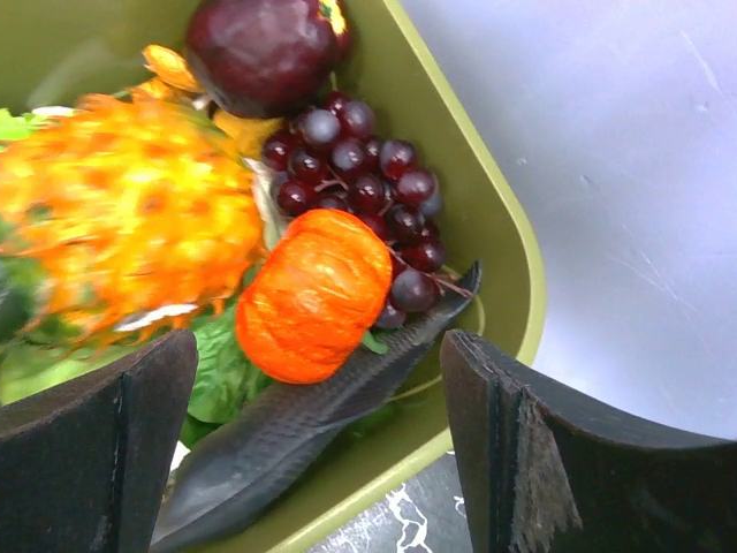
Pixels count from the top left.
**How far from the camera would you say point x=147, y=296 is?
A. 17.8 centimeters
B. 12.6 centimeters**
A. 17.8 centimeters

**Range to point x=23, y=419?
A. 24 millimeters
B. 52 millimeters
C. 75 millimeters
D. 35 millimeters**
C. 75 millimeters

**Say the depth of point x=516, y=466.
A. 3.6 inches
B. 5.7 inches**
A. 3.6 inches

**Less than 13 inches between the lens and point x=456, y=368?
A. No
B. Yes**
B. Yes

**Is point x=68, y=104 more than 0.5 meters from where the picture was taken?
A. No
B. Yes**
A. No

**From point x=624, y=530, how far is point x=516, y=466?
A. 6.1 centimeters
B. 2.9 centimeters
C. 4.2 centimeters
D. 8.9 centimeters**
B. 2.9 centimeters

